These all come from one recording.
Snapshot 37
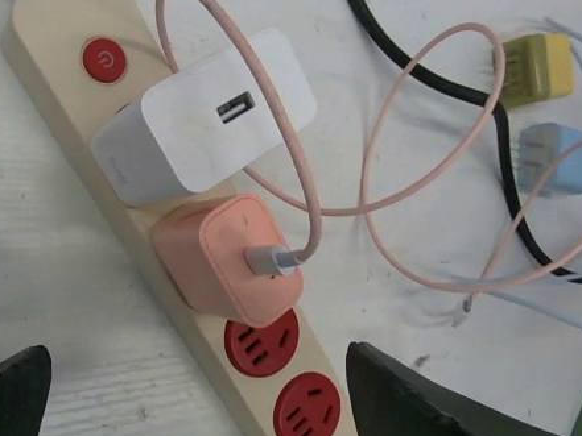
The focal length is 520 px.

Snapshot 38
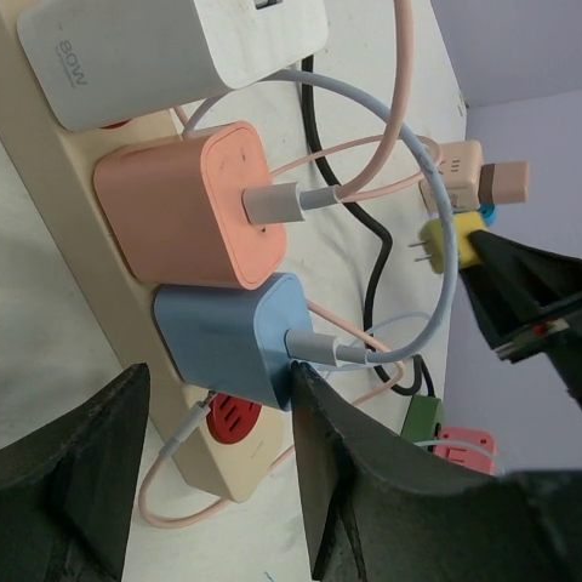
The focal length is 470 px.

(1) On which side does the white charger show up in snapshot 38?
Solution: Left.
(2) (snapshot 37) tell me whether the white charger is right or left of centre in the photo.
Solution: Left.
